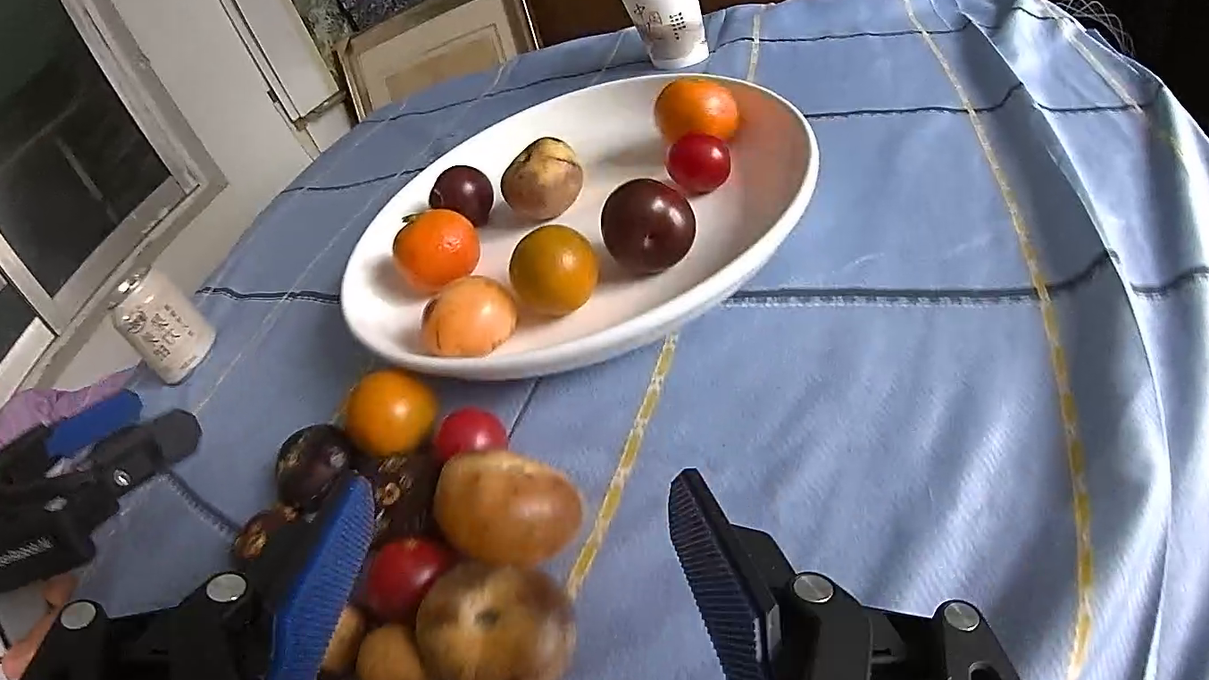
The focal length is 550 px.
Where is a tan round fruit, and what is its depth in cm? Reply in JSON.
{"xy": [393, 675], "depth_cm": 13.7}
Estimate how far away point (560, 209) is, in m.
0.29
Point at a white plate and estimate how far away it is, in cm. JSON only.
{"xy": [606, 122], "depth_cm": 35.2}
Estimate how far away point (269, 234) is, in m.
0.54
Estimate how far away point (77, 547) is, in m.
0.12
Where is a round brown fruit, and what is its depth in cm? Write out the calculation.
Location: (646, 222)
Edges: (601, 226), (695, 226)
Size in pixels = 695 - 601 = 94 px
Physical size ≈ 3.9 cm
Distance = focal length × physical size / size in pixels = 550 × 3.9 / 94 = 22.8 cm
